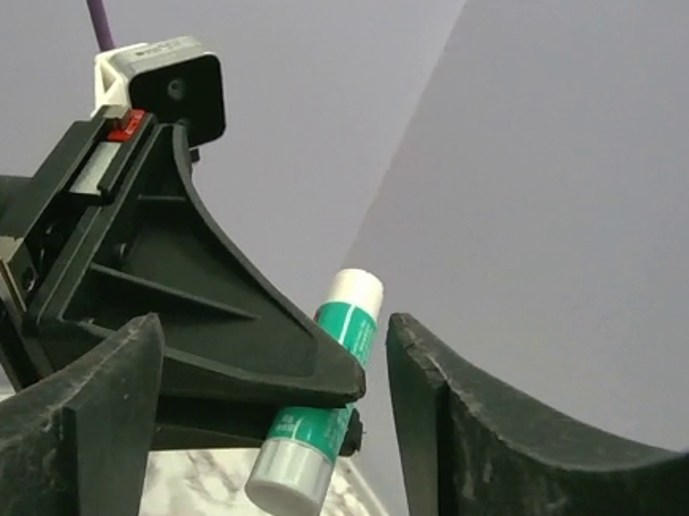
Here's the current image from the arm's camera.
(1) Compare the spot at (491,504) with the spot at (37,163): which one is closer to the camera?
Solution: the spot at (491,504)
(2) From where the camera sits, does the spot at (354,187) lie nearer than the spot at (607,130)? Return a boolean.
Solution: false
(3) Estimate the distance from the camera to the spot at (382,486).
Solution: 80 cm
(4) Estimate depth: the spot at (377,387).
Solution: 83 cm
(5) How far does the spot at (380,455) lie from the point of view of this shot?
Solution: 81 cm
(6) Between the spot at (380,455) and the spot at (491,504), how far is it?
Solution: 77 cm
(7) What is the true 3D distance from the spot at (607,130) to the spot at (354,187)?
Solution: 32 cm
